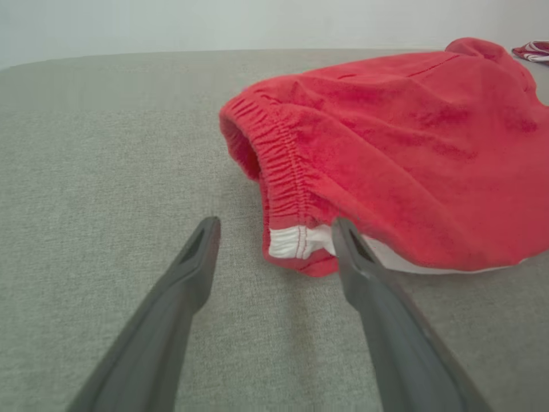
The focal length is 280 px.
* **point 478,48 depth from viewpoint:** 26.8 cm
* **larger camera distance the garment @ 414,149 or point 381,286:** the garment @ 414,149
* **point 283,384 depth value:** 11.9 cm
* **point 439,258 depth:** 14.4 cm
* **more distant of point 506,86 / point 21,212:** point 506,86
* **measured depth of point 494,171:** 20.4 cm
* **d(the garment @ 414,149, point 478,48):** 17.2 cm
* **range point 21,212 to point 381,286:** 21.0 cm
